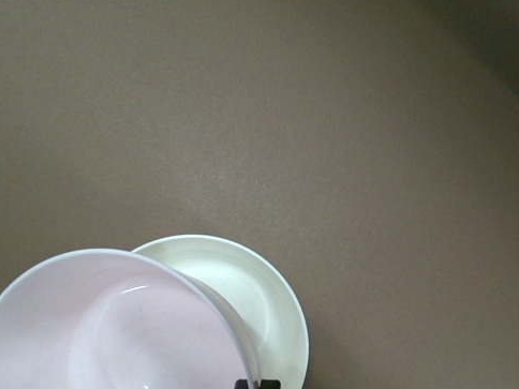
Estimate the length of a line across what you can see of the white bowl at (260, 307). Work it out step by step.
Physical size ≈ 10.7 cm
Edge pixels: (183, 235), (306, 375)
Size in pixels = √((306 − 183)² + (375 − 235)²) = 186 px
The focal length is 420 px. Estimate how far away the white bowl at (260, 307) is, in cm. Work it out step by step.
Distance from the camera = focal length × physical size ÷ size in pixels = 420 × 10.7 ÷ 186 = 24.2 cm
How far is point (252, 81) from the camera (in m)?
0.263
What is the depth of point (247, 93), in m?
0.262
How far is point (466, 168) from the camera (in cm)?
27.2
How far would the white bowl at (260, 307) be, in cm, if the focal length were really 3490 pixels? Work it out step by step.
Distance from the camera = focal length × physical size ÷ size in pixels = 3490 × 10.7 ÷ 186 = 200.8 cm
